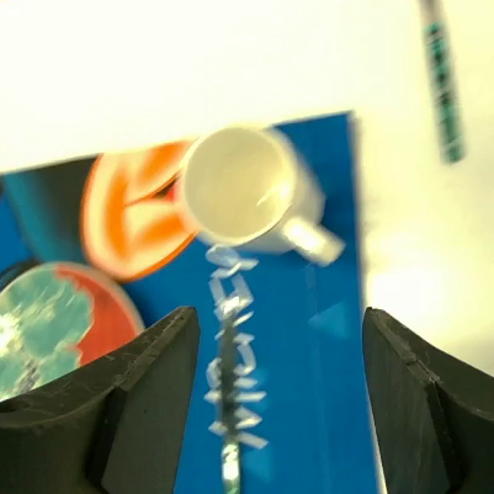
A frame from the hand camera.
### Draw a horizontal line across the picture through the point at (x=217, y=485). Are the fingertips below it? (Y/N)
N.

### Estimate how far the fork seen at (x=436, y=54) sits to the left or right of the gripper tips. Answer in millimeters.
That's 128 millimeters to the right.

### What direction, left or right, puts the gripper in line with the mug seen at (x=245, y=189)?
The mug seen at (x=245, y=189)? left.

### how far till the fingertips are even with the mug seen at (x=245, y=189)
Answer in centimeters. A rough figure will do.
About 20 centimeters.

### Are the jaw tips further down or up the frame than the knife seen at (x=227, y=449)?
The jaw tips are further up in the frame.

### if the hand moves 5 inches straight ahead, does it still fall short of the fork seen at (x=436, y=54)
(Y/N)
Y

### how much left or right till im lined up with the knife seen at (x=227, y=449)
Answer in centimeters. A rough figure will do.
Looks like 4 centimeters to the left.

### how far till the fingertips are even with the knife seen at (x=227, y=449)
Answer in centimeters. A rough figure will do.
About 6 centimeters along the axis.

